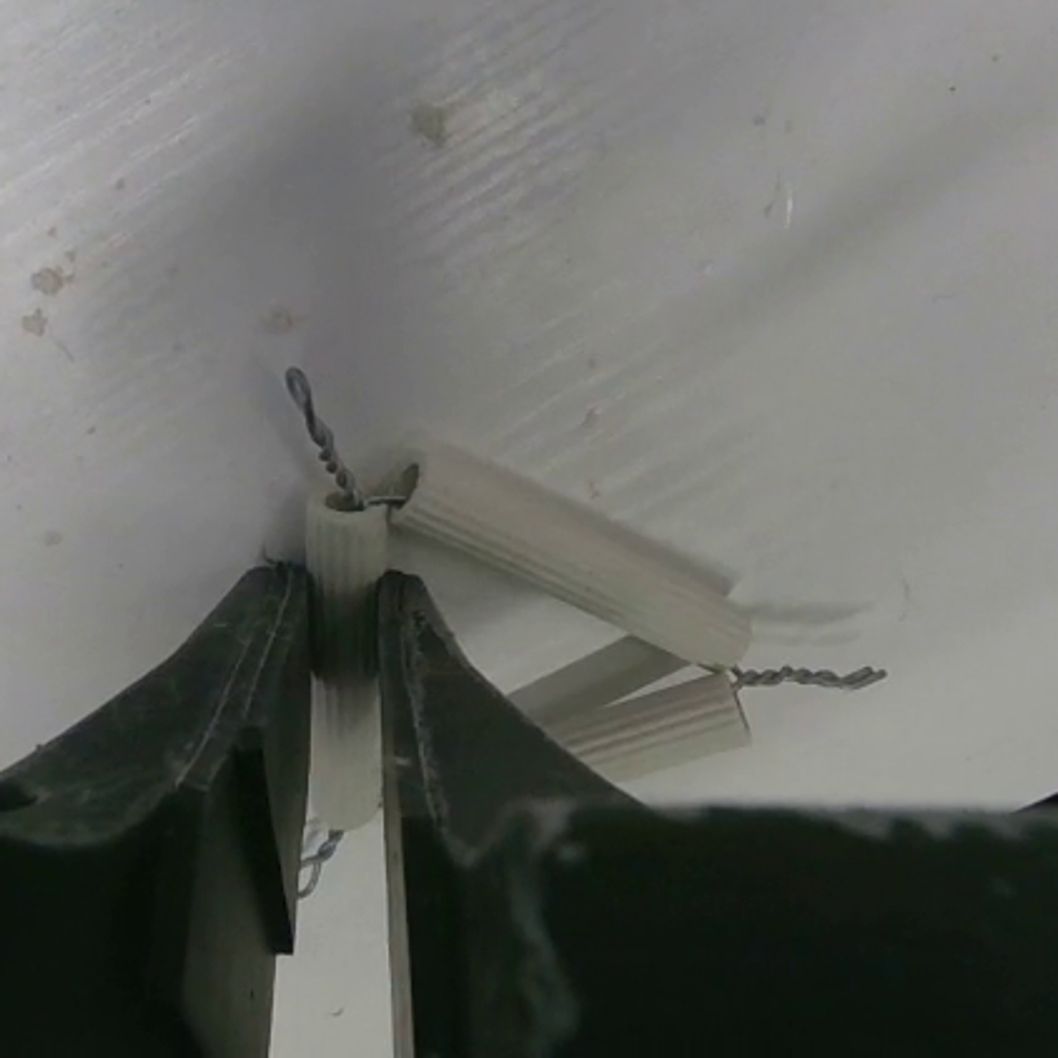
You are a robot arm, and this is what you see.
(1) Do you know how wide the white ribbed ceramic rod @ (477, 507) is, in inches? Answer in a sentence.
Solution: The span of the white ribbed ceramic rod @ (477, 507) from edge to edge is 0.5 inches.
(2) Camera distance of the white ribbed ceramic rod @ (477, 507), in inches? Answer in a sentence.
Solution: The distance from the camera to the white ribbed ceramic rod @ (477, 507) is 5.7 inches.
